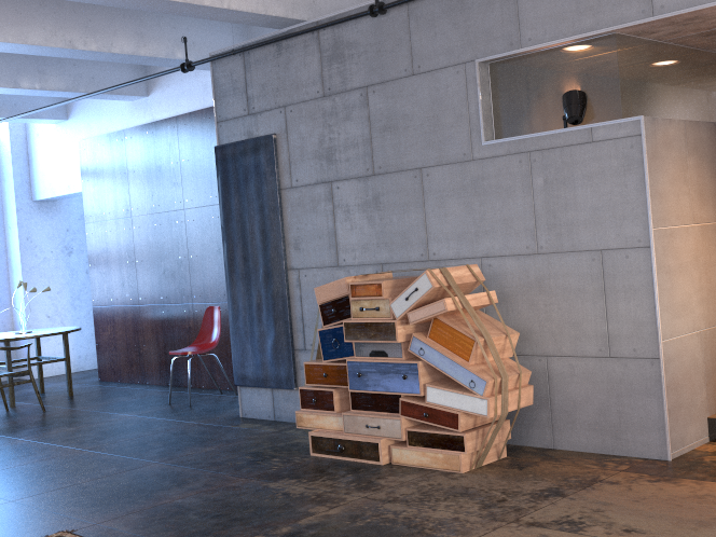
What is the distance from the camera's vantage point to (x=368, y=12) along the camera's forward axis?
7235mm

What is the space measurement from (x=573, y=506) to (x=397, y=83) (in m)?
3.54

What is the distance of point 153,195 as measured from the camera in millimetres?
11624

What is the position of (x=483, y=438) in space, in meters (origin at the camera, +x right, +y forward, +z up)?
(0.81, 6.14, -1.10)

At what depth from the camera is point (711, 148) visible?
6386 mm

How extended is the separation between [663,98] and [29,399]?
8431mm

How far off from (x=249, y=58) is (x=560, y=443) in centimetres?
435

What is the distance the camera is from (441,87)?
6904 mm

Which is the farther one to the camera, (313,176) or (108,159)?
(108,159)

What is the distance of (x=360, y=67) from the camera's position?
7.49 meters

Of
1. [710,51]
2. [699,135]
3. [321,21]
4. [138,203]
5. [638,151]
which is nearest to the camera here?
[638,151]

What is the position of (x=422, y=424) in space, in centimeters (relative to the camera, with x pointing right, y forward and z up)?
(44, 647, -105)

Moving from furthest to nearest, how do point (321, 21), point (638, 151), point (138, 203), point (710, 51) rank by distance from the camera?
point (138, 203)
point (321, 21)
point (710, 51)
point (638, 151)

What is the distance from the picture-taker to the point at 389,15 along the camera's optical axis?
7.22m

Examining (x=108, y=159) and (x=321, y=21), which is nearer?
(x=321, y=21)

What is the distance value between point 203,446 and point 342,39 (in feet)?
11.2

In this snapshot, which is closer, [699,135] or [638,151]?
[638,151]

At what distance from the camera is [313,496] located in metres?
5.86

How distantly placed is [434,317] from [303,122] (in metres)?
2.60

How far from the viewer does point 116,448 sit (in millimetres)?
8073

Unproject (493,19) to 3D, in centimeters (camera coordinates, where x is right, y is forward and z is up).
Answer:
(93, 651, 172)

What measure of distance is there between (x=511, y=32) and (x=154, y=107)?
6.16 m

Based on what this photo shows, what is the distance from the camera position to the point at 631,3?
18.8ft
